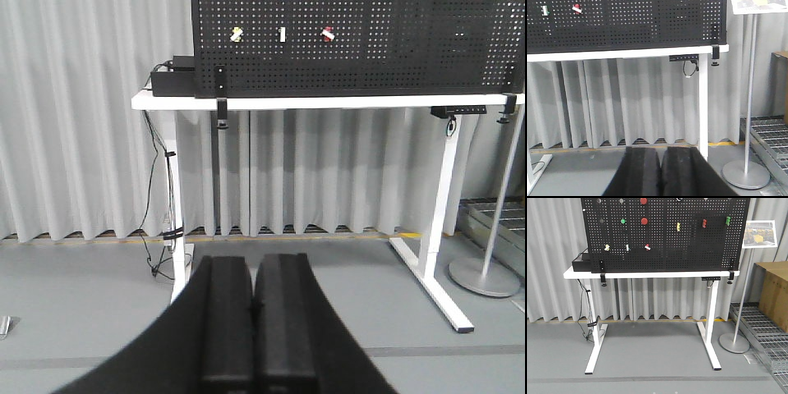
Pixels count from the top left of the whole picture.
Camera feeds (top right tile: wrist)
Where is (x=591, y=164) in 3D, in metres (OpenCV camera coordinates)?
(-0.452, 0.453, 1.955)

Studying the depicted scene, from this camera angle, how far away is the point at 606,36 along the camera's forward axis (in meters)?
1.208

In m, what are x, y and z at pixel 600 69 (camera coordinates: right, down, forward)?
(-0.392, -0.196, 1.947)

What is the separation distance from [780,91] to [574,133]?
1.594m

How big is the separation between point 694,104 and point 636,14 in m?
1.002

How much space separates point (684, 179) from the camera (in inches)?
3.64

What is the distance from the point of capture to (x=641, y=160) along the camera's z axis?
0.101m

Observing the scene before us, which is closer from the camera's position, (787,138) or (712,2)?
(712,2)

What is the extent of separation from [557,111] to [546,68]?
310 millimetres

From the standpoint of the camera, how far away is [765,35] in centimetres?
202.0

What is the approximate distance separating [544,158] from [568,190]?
432 millimetres

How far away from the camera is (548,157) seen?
2.043m

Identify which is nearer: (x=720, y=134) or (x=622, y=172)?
(x=622, y=172)

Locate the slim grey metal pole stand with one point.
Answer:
[749,108]

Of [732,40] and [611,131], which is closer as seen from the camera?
[732,40]

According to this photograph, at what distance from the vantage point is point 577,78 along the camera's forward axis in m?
1.970

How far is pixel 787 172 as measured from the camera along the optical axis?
1526 mm

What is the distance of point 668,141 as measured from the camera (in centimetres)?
212.3
